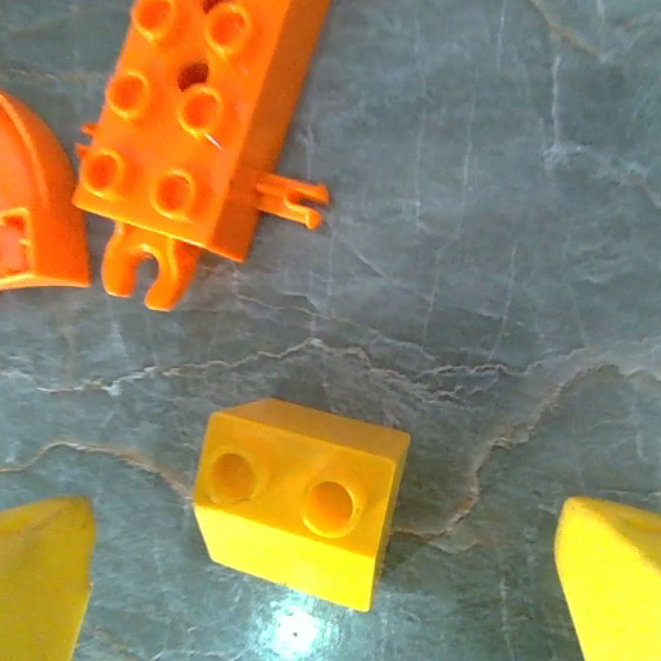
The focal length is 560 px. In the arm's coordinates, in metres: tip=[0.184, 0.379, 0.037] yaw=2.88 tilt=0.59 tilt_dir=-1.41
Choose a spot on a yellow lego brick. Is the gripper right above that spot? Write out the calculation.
Yellow lego brick: pixel (296, 490)
Spot straight below the gripper: (327, 524)
Gap right in the picture ≈ -0.003 m
Gap up in the picture ≈ 0.007 m
Picture right, in the arm's axes = (cos(yaw), sin(yaw)) = (cos(2.88), sin(2.88)) = (-0.966, 0.259)
Picture up, in the arm's axes = (-sin(yaw), cos(yaw)) = (-0.259, -0.966)
Move = gap right · picture right + gap up · picture up = -0.003 · (-0.966, 0.259) + 0.007 · (-0.259, -0.966) = (0.001, -0.008) m
Target = tip + move = (0.184, 0.379) + (0.001, -0.008) = (0.185, 0.371) m
Distance to move = √(0.001² + (-0.008)²) = 0.008 m
Lined up (within 0.02 m)? 0.008 < 0.02, so yes
